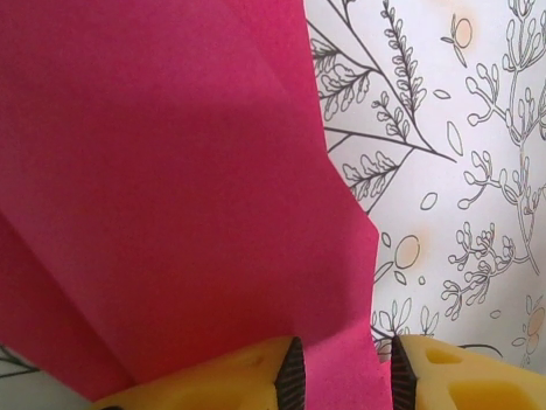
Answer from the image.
How far is the pink sheet at (x=142, y=134) from where the fingertips are?
[A] 4.0 centimeters
[B] 5.9 centimeters
[C] 8.7 centimeters
[D] 12.9 centimeters
B
